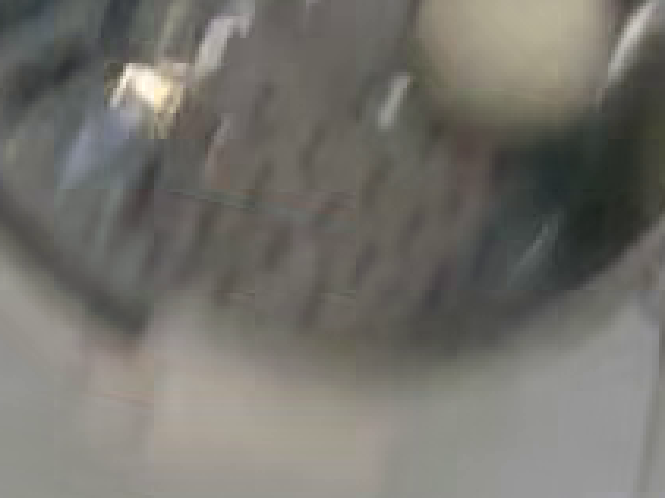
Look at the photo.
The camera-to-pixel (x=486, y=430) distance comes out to 22.6 inches.
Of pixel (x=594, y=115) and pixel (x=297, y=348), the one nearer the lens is pixel (x=297, y=348).
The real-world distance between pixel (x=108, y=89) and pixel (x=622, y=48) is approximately 7.5 inches.
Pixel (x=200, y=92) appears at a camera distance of 14.4 inches.
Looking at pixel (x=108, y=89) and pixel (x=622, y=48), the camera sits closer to pixel (x=108, y=89).
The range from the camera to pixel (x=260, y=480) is 20.1 inches.
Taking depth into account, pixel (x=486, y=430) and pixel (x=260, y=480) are 5.3 inches apart.
